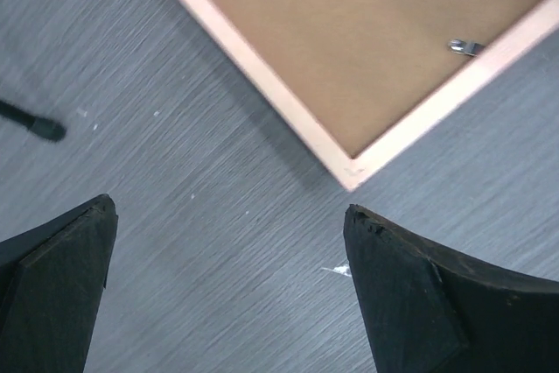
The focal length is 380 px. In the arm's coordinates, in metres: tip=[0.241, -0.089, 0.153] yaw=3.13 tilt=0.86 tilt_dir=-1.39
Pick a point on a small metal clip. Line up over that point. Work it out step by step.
Small metal clip: at (466, 48)
Going straight down, the gripper lands at: (273, 182)
Gap right in the image ≈ 0.119 m
Gap up in the image ≈ 0.084 m
Image right, in the arm's axes = (cos(yaw), sin(yaw)) = (cos(3.13), sin(3.13)) = (-1.000, 0.012)
Image up, in the arm's axes = (-sin(yaw), cos(yaw)) = (-0.012, -1.000)
Move = gap right × image right + gap up × image up = 0.119 × (-1.000, 0.012) + 0.084 × (-0.012, -1.000) = (-0.120, -0.083) m
Target = tip + move = (0.241, -0.089) + (-0.120, -0.083) = (0.121, -0.172) m
Length of the move = √((-0.120)² + (-0.083)²) = 0.146 m
Lined up to begin with (within 0.02 m)? 0.146 ≥ 0.02, so no
